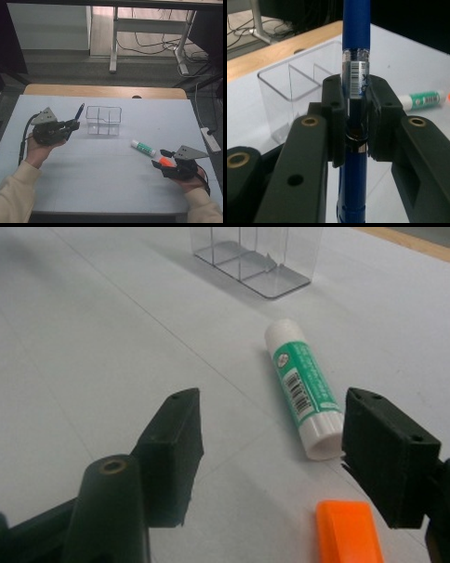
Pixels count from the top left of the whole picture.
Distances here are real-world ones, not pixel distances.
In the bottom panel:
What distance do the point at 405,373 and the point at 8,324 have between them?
0.30 metres

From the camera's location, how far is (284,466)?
0.16 m

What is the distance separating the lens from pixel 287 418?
0.597 ft

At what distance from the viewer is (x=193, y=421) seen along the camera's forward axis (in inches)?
3.48

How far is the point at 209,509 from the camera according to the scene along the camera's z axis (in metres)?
0.15

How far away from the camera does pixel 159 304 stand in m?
0.27

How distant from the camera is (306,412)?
0.16 m

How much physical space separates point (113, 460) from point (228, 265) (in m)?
0.26

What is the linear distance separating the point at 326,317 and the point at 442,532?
215mm

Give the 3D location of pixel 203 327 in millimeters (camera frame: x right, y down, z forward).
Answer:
(-17, -54, 245)

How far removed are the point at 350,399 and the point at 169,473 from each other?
0.186 ft

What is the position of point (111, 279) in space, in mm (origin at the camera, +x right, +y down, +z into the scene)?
(-108, -111, 300)

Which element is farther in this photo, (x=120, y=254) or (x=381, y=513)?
(x=120, y=254)

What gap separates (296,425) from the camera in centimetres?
16.4

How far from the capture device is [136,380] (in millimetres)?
207

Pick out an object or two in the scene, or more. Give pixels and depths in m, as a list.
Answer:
- green-and-white glue stick (303, 394): 0.163 m
- orange marker (346, 529): 0.124 m

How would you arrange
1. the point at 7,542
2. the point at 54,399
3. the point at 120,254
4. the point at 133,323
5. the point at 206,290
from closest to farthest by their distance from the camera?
the point at 7,542 → the point at 54,399 → the point at 133,323 → the point at 206,290 → the point at 120,254

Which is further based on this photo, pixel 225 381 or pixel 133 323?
pixel 133 323
